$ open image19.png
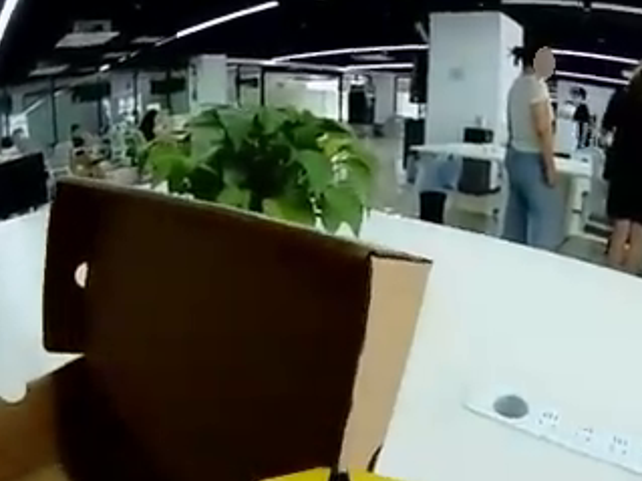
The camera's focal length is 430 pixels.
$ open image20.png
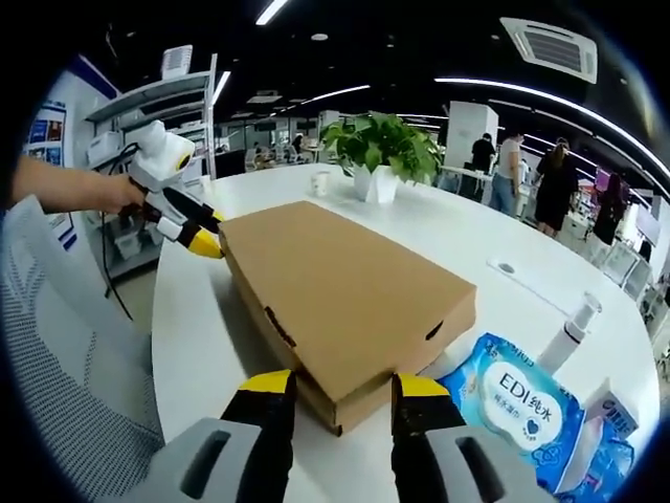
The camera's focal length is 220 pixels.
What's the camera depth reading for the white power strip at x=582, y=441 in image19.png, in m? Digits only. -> 0.33
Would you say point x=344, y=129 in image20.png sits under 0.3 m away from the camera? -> No.
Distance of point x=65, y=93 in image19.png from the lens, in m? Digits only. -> 5.45
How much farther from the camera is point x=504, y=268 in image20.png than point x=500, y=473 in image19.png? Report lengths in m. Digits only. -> 0.07
